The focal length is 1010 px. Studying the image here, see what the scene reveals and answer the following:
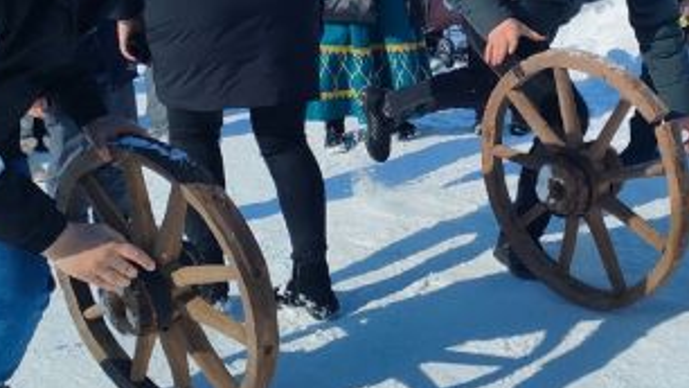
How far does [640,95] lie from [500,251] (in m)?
1.04

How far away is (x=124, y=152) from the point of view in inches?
102

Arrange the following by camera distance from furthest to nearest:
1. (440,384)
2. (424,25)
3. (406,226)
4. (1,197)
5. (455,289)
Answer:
1. (424,25)
2. (406,226)
3. (455,289)
4. (440,384)
5. (1,197)

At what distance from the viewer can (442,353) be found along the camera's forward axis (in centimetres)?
312

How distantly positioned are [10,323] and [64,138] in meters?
1.29

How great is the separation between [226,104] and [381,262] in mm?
1009

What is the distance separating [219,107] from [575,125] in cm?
115

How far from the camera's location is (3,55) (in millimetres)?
2350

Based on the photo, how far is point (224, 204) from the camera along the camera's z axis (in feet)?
7.96

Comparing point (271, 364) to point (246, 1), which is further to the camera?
point (246, 1)

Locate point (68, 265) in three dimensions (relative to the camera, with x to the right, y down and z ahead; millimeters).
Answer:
(-568, 142, 2309)

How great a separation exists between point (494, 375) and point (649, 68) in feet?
3.62

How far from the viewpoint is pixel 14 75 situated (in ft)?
8.00

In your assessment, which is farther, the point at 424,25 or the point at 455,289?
the point at 424,25

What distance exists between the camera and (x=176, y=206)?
2.60 m

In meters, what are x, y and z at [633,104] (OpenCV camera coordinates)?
(0.85, -0.26, 2.91)

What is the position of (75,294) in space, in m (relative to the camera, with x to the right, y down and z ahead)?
(-0.71, 0.26, 2.98)

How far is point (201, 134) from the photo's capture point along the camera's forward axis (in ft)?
11.2

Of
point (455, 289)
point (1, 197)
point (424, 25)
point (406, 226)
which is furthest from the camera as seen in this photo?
point (424, 25)

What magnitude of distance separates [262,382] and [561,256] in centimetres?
128

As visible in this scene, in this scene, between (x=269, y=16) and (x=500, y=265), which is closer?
(x=269, y=16)

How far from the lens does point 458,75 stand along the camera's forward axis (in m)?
3.70

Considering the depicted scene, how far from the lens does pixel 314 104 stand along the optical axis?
19.0 ft
